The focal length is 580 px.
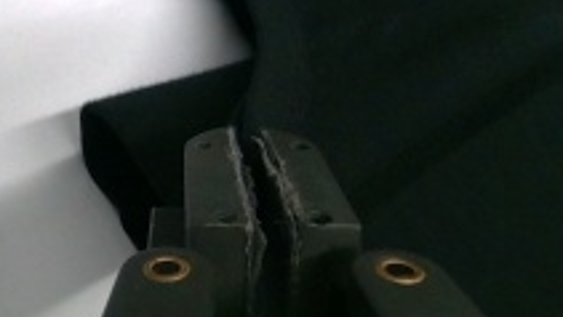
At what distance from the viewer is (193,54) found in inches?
7.32

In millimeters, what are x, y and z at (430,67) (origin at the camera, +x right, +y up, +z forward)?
(59, 37, 244)

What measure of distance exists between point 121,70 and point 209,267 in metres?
0.11

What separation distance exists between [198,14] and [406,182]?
93 mm

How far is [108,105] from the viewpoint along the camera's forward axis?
0.16 m

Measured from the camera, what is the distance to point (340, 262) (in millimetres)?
82

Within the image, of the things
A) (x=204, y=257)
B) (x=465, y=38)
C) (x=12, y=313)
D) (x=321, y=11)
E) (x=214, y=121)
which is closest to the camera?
(x=204, y=257)

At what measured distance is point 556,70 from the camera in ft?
1.00

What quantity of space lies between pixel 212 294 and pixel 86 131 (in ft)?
0.32

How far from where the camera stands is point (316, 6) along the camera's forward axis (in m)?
0.23

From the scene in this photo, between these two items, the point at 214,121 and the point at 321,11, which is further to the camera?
the point at 321,11

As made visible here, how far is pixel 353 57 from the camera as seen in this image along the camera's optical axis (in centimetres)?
22.3

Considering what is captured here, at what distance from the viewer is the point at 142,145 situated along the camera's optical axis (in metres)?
0.16

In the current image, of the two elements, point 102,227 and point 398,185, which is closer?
point 102,227

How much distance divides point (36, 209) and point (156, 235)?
0.06m

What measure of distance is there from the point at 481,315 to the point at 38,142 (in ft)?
0.38

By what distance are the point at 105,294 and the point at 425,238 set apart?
11.4 cm

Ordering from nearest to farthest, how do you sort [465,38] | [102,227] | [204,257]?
[204,257] < [102,227] < [465,38]

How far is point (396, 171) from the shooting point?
0.693ft

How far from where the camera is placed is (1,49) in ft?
0.49

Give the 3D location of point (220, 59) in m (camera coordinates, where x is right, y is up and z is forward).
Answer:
(-0.021, 0.033, 0.191)

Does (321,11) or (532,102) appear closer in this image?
(321,11)

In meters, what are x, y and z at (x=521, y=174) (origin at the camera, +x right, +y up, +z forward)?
(0.095, -0.006, 0.250)
